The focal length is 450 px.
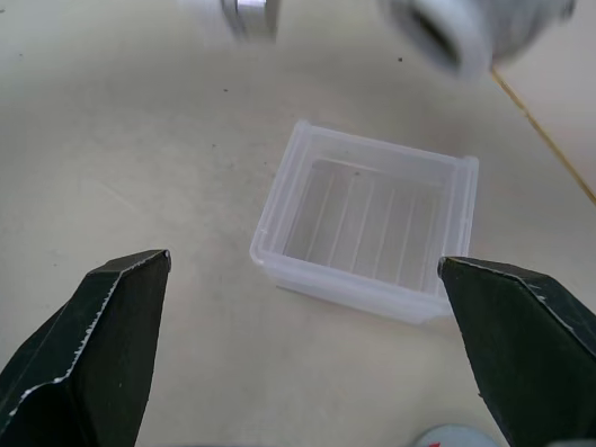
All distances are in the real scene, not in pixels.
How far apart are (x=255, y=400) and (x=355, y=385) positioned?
0.048 metres

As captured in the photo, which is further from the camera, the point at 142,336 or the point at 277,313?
the point at 277,313

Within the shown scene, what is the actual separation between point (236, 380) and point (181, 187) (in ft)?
0.382

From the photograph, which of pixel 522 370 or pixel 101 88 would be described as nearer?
pixel 522 370

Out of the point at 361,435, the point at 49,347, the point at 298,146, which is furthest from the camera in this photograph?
the point at 298,146

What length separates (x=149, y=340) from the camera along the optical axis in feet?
0.277

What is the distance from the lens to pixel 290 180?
0.265 m

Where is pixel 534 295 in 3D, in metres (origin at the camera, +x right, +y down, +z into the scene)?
(0.038, 0.012, 0.073)

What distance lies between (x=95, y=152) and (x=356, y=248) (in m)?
0.170

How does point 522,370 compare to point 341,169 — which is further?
point 341,169

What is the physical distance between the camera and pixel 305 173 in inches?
10.63

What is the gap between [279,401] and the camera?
0.206 metres

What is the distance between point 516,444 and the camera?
0.077 meters

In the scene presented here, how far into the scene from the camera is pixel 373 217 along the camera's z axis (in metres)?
0.257

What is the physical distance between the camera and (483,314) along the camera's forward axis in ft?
0.284

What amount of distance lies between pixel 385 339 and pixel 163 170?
16.0 centimetres

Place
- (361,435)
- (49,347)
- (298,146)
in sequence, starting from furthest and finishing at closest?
(298,146) → (361,435) → (49,347)

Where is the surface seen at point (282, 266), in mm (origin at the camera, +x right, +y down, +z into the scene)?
(-8, 22, 229)

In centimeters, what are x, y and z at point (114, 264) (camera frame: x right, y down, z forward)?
(-3.5, 0.8, 8.4)

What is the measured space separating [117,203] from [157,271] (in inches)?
7.17

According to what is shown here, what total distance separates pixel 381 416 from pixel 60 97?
0.276 metres

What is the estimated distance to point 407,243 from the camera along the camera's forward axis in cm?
24.9

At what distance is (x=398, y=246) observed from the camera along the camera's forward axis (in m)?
0.248
